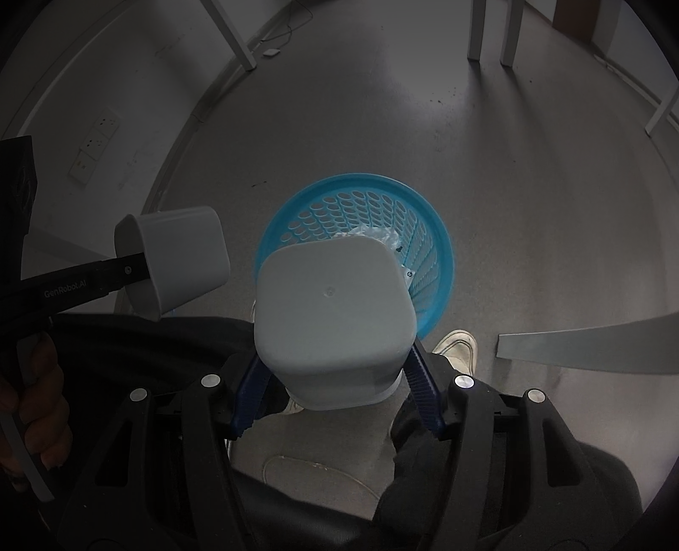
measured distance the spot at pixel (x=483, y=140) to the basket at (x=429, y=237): 19.6 inches
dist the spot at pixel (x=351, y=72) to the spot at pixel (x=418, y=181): 22.5 inches
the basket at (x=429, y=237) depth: 13.8 inches
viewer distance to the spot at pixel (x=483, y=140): 23.5 inches
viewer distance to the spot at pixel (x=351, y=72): 30.8 inches
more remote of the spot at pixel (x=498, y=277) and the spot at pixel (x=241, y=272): The spot at pixel (x=241, y=272)
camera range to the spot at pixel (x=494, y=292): 19.8 inches
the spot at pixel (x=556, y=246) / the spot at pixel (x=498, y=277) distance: 8.1 inches
